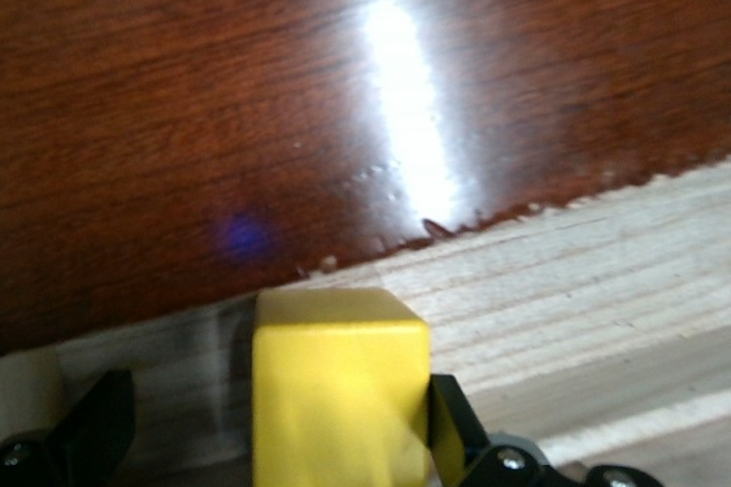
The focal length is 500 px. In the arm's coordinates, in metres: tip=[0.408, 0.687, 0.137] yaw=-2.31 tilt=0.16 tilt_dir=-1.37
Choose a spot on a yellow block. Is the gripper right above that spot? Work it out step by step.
Yellow block: at (339, 356)
Where the gripper would land: (285, 386)
Offset right in the image ≈ 0.014 m
Offset up in the image ≈ 0.017 m
Image right, in the arm's axes = (cos(yaw), sin(yaw)) = (cos(-2.31), sin(-2.31)) = (-0.674, -0.739)
Image up, in the arm's axes = (-sin(yaw), cos(yaw)) = (0.739, -0.674)
Move = offset right * image right + offset up * image up = 0.014 * (-0.674, -0.739) + 0.017 * (0.739, -0.674) = (0.003, -0.022) m
Goal = tip + move = (0.408, 0.687) + (0.003, -0.022) = (0.411, 0.665) m
Length of the move = sqrt(0.003^2 + (-0.022)^2) = 0.022 m
Lined up (within 0.02 m)? 0.022 >= 0.02, so no
